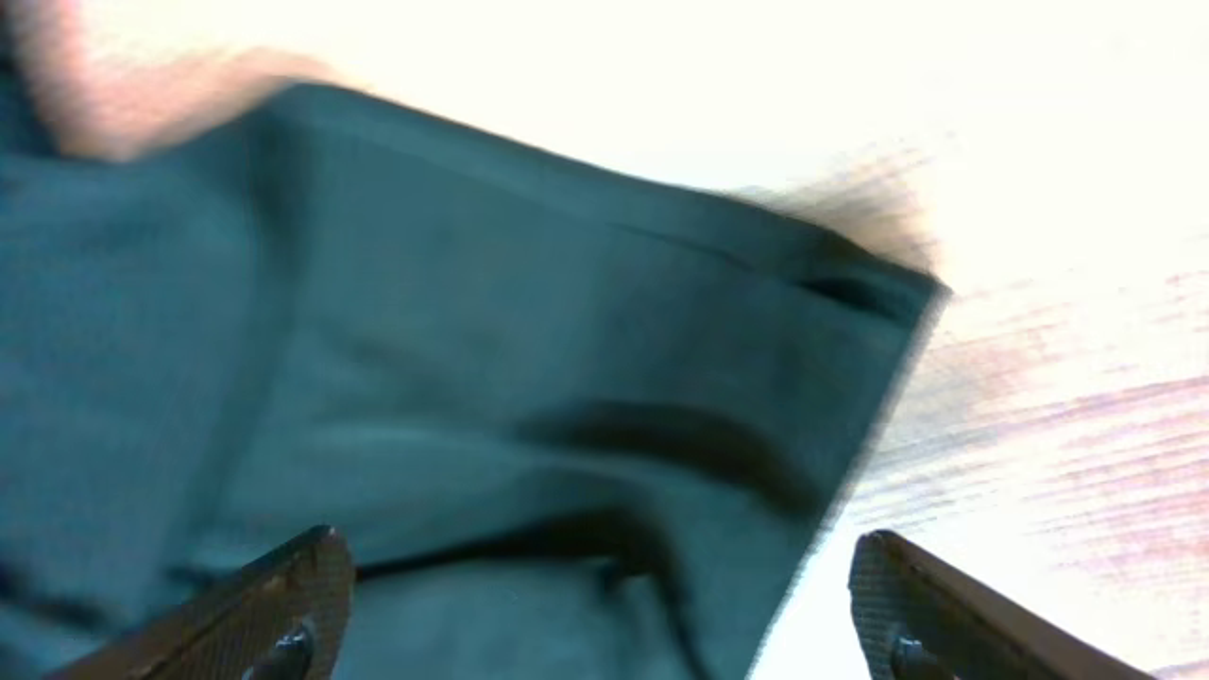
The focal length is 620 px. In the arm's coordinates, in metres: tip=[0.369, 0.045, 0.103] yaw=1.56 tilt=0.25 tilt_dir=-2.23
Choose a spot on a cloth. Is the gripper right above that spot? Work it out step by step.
Cloth: pixel (371, 323)
Where the gripper would land: (668, 350)
Gap right in the picture ≈ -0.109 m
Gap up in the picture ≈ 0.001 m
Picture right, in the arm's axes = (cos(yaw), sin(yaw)) = (cos(1.56), sin(1.56)) = (0.011, 1.000)
Picture up, in the arm's axes = (-sin(yaw), cos(yaw)) = (-1.000, 0.011)
Move = gap right × picture right + gap up × picture up = -0.109 × (0.011, 1.000) + 0.001 × (-1.000, 0.011) = (-0.002, -0.109) m
Target = tip + move = (0.369, 0.045) + (-0.002, -0.109) = (0.367, -0.064) m
Length of the move = √((-0.002)² + (-0.109)²) = 0.109 m
Lined up (within 0.02 m)? 0.109 ≥ 0.02, so no
